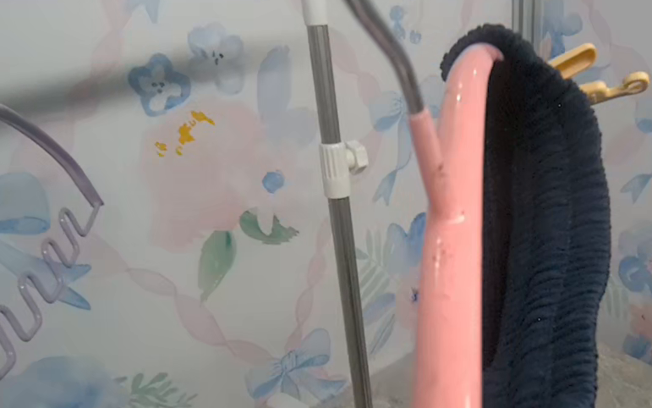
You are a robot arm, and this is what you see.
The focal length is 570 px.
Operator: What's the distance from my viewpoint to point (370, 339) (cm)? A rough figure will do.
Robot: about 94 cm
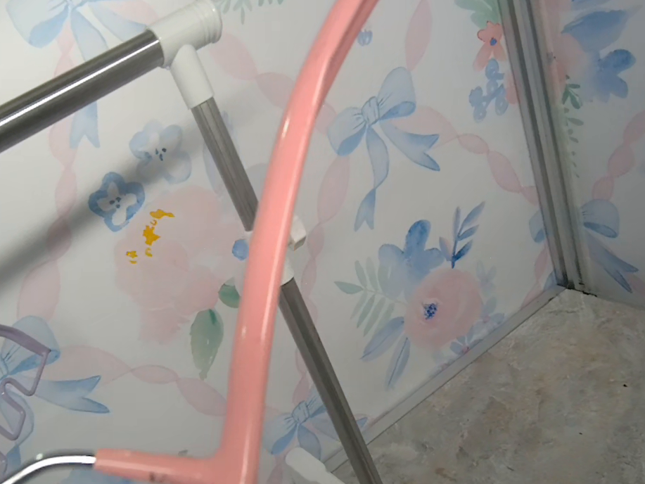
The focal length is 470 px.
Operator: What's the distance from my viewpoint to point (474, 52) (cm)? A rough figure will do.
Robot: about 73 cm
